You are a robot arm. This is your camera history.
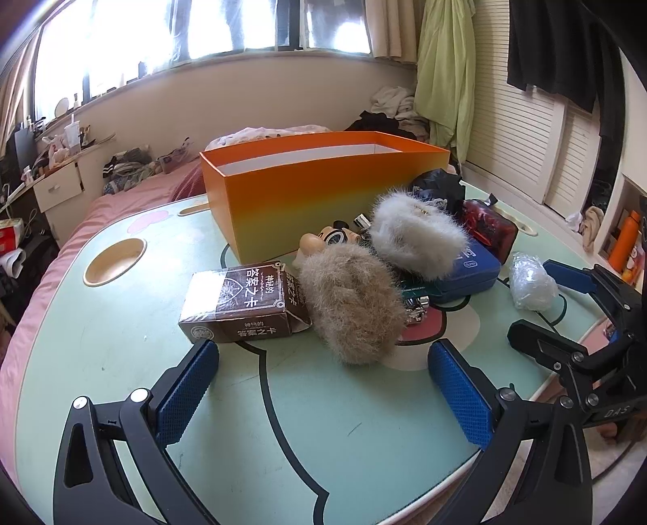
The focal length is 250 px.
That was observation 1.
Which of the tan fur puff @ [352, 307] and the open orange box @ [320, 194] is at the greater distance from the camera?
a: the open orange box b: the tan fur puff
a

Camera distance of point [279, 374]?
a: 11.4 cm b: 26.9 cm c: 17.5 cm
a

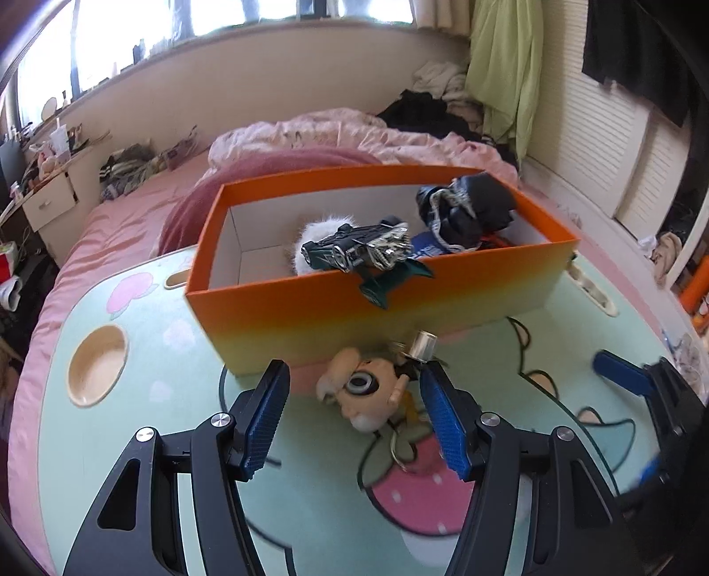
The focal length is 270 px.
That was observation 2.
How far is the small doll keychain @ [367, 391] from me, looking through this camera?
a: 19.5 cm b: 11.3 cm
b

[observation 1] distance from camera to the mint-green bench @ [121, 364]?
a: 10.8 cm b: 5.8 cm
a

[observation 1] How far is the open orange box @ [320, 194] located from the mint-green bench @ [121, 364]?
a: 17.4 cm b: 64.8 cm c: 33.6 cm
a

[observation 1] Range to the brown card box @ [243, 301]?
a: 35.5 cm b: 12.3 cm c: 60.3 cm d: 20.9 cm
b

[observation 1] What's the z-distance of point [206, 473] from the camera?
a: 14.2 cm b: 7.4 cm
b

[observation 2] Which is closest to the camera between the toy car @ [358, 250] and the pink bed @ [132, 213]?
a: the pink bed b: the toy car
b

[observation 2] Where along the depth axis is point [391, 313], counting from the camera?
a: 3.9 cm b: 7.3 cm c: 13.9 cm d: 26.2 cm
c

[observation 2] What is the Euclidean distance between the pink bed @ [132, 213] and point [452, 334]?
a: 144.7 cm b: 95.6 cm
b

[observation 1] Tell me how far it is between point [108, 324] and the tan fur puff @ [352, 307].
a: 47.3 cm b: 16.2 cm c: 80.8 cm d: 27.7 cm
b

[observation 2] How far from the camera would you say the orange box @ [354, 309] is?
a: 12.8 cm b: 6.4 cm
a

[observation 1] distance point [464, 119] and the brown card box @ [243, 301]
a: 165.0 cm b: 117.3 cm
b

